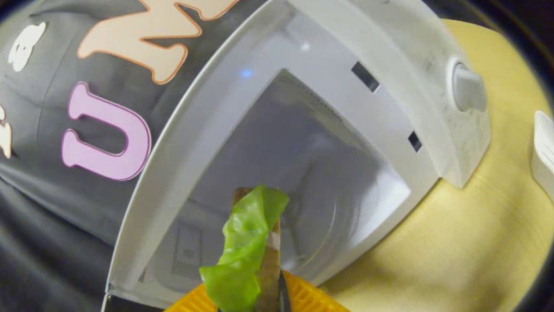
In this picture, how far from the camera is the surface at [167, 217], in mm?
120
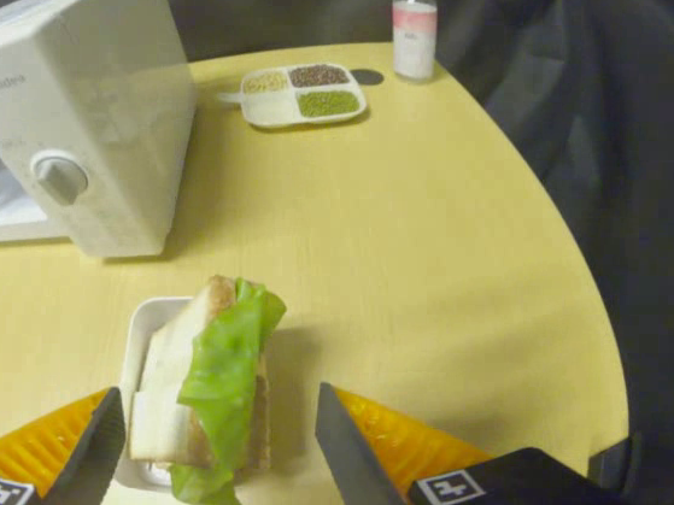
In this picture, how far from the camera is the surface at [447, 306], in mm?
298
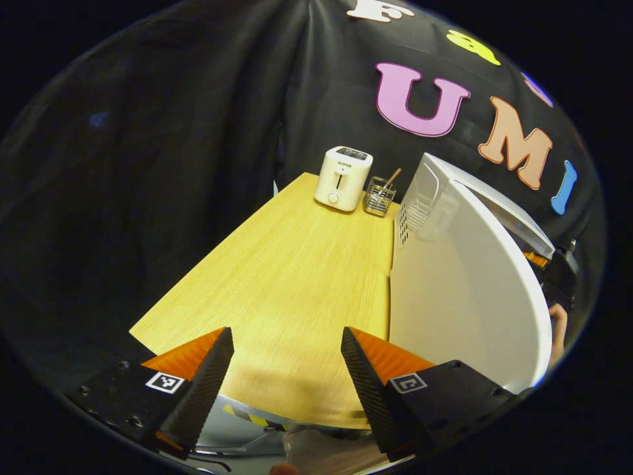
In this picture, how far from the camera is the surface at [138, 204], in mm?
317
